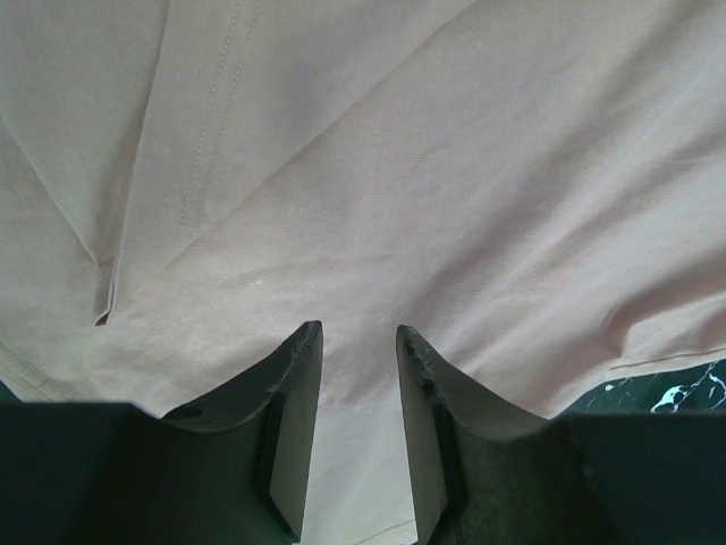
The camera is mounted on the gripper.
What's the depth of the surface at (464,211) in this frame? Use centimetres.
20.1 cm.
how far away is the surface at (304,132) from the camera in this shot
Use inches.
6.8 in.
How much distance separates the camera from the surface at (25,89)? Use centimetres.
14.8 cm.
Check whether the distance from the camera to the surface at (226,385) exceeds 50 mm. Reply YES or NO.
YES.
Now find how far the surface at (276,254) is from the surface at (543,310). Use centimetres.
14.5 cm.
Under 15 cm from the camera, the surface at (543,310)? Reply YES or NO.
NO.
